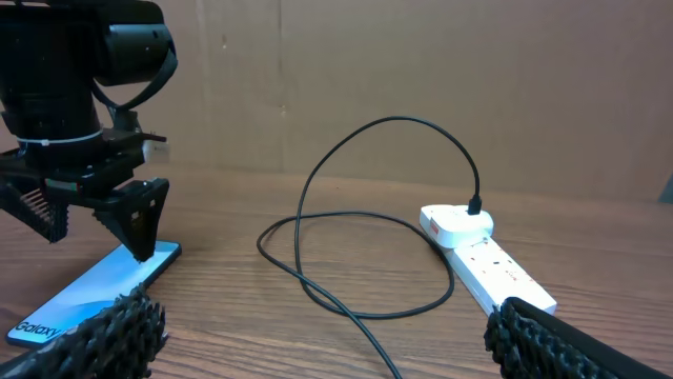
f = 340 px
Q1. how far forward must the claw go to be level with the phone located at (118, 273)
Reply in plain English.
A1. Only counting the approach direction, the phone located at (118, 273) is forward of the fingertip plane by 222 millimetres.

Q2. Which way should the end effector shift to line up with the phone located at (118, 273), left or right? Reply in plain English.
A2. For alignment with the phone located at (118, 273), the direction of travel is left.

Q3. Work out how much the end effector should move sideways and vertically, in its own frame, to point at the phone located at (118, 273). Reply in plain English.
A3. To center the phone located at (118, 273) on the tool axis, the gripper moves 235 millimetres left and 165 millimetres down.

